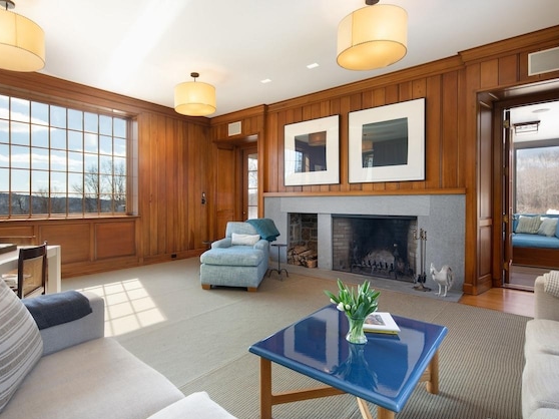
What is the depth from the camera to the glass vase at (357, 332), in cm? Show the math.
Edge pixels: (357, 319), (357, 344)
Physical span across the view: about 12.6 cm
Span in the image = 344 - 319 = 25 px
Focal length: about 320 px
Distance from the camera = focal length * physical span / span in the image = 320 * 12.6 / 25 = 161.3 cm
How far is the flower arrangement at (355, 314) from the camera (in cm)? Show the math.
Edge pixels: (365, 280), (365, 343)
Physical span across the view: about 31.3 cm
Span in the image = 343 - 280 = 63 px
Distance from the camera = focal length * physical span / span in the image = 320 * 31.3 / 63 = 159.0 cm
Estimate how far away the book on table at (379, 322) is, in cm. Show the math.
Edge pixels: (363, 326), (400, 329)
Physical span across the view: about 20.5 cm
Span in the image = sqrt((400 - 363)^2 + (329 - 326)^2) = 37 px
Distance from the camera = focal length * physical span / span in the image = 320 * 20.5 / 37 = 177.3 cm
